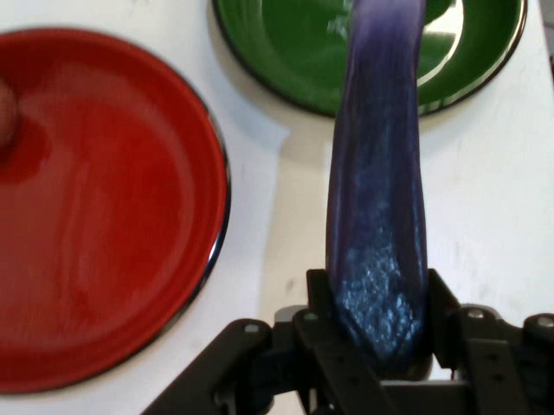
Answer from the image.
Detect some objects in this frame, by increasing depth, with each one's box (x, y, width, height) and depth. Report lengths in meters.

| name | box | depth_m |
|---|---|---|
| brown round object | [0, 79, 18, 69] | 0.335 |
| red plate | [0, 29, 230, 364] | 0.354 |
| green plate | [213, 0, 313, 116] | 0.389 |

